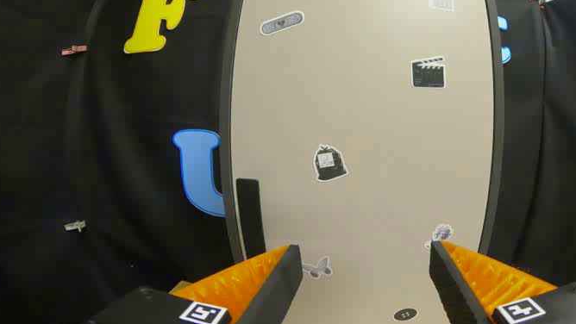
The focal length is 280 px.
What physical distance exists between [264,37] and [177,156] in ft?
1.93

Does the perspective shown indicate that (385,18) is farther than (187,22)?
No

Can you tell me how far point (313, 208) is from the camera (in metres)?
0.36

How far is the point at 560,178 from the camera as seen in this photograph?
67.6 centimetres

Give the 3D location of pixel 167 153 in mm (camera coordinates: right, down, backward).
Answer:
(-369, -16, -807)

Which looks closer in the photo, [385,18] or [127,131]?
[385,18]

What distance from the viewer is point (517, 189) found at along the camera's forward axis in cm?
82.0

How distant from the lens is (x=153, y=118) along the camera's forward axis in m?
0.79

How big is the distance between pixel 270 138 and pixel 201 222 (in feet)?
1.96

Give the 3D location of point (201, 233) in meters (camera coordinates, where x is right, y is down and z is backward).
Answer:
(-0.282, 0.256, -0.839)

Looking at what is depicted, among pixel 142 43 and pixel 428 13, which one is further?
pixel 142 43

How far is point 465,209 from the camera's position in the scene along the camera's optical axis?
318 millimetres

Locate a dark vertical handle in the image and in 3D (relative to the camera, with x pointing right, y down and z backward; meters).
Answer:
(249,217), at (-0.053, 0.083, -0.364)

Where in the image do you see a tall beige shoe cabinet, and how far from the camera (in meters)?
(360, 150), 0.332 meters

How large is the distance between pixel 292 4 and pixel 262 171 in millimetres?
250

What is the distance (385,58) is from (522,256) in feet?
3.95

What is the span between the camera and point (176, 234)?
33.17 inches

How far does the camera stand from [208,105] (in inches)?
30.80

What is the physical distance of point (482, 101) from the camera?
284 millimetres
